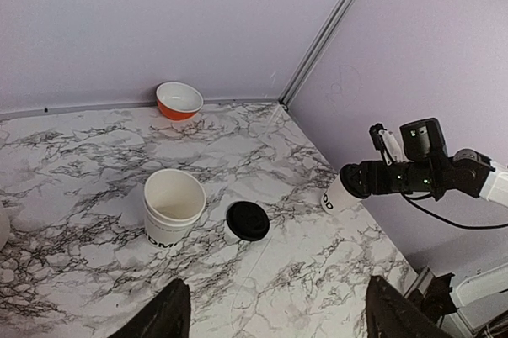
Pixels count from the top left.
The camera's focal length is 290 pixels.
Explaining to a person looking back at the camera: is the marble on their left or right relative to the cup?
Answer: Right.
With x increasing toward the image's left edge, which of the marble or the cup has the larger x?
Answer: The marble.
